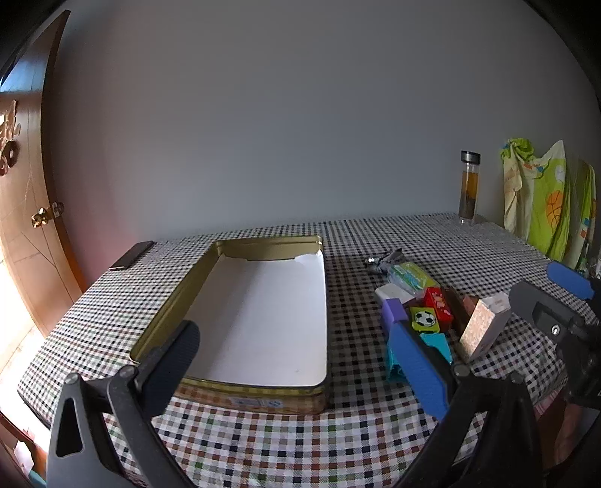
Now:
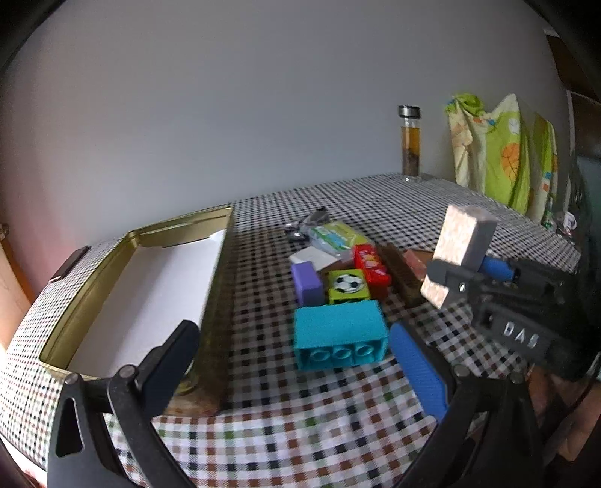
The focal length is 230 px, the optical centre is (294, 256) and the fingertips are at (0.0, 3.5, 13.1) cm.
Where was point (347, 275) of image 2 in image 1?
[424, 312]
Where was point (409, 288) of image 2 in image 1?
[463, 325]
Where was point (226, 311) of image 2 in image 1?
[328, 330]
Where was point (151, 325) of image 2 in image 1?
[250, 335]
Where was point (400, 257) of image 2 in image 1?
[458, 300]
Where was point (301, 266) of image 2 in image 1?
[391, 301]
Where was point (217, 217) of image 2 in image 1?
[307, 241]
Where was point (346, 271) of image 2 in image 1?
[423, 308]
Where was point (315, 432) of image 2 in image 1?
[396, 425]
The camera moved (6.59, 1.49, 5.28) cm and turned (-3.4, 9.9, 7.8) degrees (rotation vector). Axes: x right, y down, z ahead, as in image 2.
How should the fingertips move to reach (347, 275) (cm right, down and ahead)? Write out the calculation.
Same point in image 1: (424, 312)
Lens distortion: too large to triangulate
Depth ≈ 19.7 cm
Right of the camera ≈ 4.7 cm
Down from the camera ≈ 1.7 cm
From the fingertips = (right, down, depth) - fingertips = (4.7, 1.7, 19.7) - (0.0, 3.5, 13.1) = (4.7, -1.8, 6.6) cm
Between the fingers? no
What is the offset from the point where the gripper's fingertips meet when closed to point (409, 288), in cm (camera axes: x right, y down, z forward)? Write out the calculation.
Same point in image 1: (463, 325)
Lens distortion: too large to triangulate
Depth ≈ 19.1 cm
Right of the camera ≈ 10.6 cm
Down from the camera ≈ 3.0 cm
From the fingertips = (right, down, depth) - fingertips = (10.6, 3.0, 19.1) - (0.0, 3.5, 13.1) = (10.6, -0.5, 6.0) cm
Between the fingers? no
